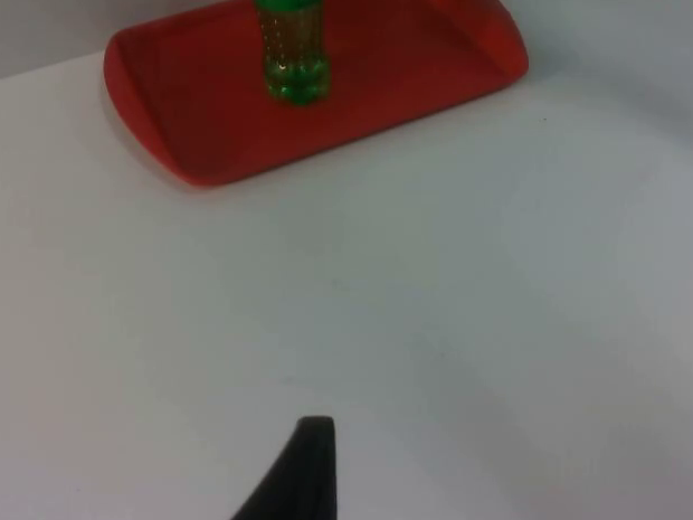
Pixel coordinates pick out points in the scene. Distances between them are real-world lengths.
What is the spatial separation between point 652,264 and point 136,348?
375mm

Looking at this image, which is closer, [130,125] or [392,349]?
[392,349]

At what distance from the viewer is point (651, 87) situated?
646mm

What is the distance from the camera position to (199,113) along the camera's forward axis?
0.633 meters

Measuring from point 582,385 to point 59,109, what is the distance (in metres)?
0.517

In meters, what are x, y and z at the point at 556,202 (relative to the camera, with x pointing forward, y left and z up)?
(0.552, -0.168, 0.046)

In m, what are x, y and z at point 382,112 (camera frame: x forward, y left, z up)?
(0.625, -0.033, 0.134)

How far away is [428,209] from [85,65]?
1.267 ft

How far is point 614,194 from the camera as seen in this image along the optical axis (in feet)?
1.826

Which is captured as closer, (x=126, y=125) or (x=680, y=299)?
(x=680, y=299)

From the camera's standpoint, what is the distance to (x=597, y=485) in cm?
40.1

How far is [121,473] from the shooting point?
16.33 inches

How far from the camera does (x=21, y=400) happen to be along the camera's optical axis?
0.449 metres

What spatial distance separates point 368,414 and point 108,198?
289 mm

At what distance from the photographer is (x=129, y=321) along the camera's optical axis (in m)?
0.488

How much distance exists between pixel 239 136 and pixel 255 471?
0.310m

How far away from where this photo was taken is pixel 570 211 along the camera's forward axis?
0.545 meters

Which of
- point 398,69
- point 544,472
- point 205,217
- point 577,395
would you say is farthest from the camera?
point 398,69

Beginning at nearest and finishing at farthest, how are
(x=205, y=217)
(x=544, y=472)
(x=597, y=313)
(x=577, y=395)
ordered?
(x=544, y=472), (x=577, y=395), (x=597, y=313), (x=205, y=217)

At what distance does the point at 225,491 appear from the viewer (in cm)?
40.6

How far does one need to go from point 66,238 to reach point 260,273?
0.159 meters

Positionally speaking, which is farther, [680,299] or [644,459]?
[680,299]

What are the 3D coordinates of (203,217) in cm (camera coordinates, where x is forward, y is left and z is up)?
(55.3, 11.4, 3.4)
